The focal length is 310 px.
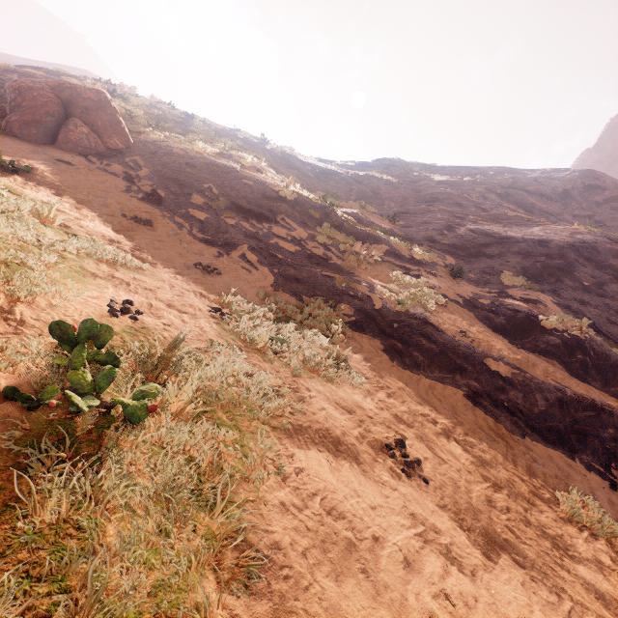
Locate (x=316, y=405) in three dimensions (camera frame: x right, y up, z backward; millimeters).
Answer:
(89, -1187, -3816)

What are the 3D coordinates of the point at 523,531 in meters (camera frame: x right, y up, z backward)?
(2.36, -2.45, -3.40)

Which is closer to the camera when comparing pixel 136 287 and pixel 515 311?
pixel 136 287

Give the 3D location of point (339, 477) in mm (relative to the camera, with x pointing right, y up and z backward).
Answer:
(274, -1519, -2785)

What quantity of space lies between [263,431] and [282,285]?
552 centimetres

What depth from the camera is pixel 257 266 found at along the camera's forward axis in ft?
27.9

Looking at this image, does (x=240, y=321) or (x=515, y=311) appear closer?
(x=240, y=321)

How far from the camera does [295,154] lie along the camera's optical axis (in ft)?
85.6

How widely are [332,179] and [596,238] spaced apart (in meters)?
16.9

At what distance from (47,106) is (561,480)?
16.9 metres

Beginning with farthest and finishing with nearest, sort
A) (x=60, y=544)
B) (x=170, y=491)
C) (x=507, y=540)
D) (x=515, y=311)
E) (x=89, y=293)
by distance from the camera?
(x=515, y=311) > (x=89, y=293) > (x=507, y=540) > (x=170, y=491) > (x=60, y=544)

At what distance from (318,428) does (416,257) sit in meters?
10.7

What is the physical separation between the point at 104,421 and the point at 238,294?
469cm

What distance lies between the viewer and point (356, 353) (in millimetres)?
6383

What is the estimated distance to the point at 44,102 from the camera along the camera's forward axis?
10289 mm

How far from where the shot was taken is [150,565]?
4.80 ft

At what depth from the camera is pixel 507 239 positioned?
15203 mm

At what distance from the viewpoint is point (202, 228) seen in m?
9.46

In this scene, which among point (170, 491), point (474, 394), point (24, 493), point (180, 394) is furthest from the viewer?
point (474, 394)

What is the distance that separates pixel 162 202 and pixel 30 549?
10.3 m

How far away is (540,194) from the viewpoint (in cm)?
2639

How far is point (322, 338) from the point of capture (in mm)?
6039

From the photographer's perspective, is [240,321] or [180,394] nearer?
[180,394]
